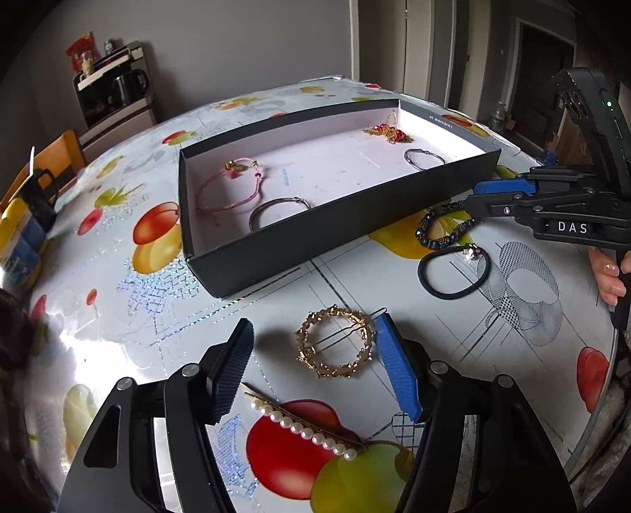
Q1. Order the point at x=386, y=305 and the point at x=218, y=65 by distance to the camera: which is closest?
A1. The point at x=386, y=305

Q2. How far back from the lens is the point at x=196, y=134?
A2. 339 mm

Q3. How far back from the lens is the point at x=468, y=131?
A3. 205 mm

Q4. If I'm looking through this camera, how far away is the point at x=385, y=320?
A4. 106 mm

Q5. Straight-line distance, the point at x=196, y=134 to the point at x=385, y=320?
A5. 410 mm

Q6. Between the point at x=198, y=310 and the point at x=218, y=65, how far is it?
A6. 1408 mm

